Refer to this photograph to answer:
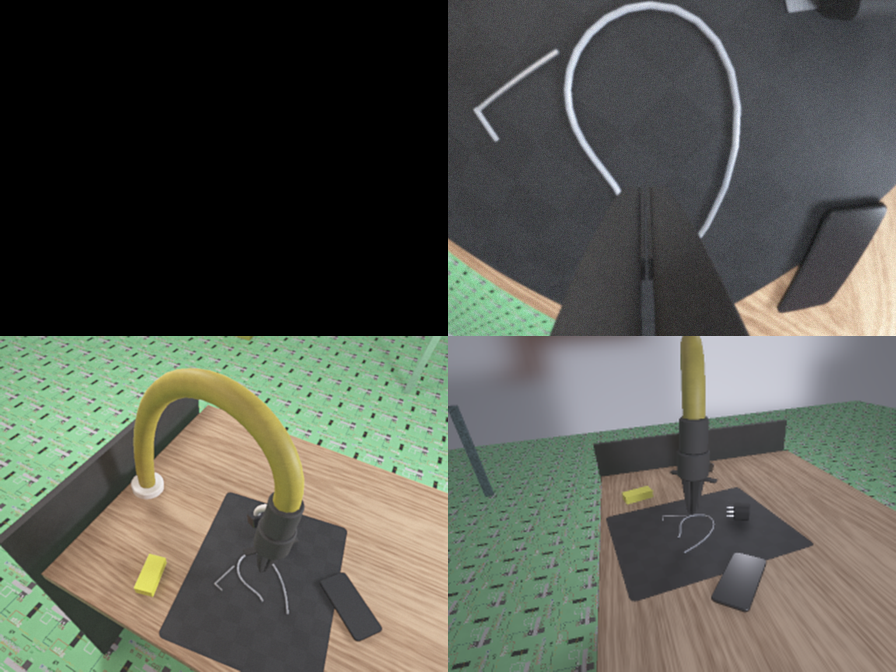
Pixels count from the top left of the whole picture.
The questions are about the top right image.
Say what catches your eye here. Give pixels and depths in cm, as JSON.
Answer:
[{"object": "phone", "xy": [832, 254], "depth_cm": 20.5}, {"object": "hex key", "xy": [507, 87], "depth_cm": 12.6}]

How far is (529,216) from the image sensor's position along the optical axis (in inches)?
7.01

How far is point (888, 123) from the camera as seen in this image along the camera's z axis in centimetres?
14.9

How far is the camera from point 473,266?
215 millimetres

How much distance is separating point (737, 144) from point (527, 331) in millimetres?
2811

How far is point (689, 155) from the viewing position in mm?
157

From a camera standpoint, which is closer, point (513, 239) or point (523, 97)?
point (523, 97)

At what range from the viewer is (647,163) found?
0.520 ft

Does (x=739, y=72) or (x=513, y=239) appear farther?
(x=513, y=239)

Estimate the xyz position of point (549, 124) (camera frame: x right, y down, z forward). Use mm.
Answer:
(-70, -25, 142)

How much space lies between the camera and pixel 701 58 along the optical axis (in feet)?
0.42

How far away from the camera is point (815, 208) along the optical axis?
0.607ft

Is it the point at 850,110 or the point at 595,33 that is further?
the point at 850,110

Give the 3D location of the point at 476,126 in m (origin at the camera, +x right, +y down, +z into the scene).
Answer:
(-0.123, -0.026, 0.139)

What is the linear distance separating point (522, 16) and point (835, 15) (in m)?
0.15

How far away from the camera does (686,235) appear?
0.262 ft

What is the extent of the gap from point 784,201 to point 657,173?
9.2cm

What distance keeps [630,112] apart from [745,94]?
2.46 inches
